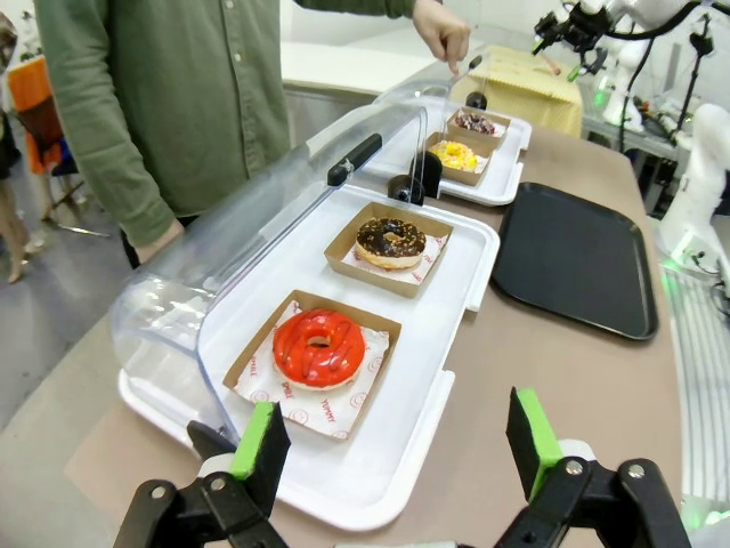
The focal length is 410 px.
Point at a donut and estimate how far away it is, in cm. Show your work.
Location: (317, 343)
Edge pixels: (273, 349), (364, 349)
Size in the image = 364 - 273 = 91 px
Real size ~ 9.1 cm
Depth = focal length * real size / size in the image = 410 * 9.1 / 91 = 41.0 cm
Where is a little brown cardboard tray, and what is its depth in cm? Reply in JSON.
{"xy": [431, 227], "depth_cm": 58.7}
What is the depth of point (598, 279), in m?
0.554
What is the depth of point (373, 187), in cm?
68.6
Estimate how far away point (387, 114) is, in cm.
41.7
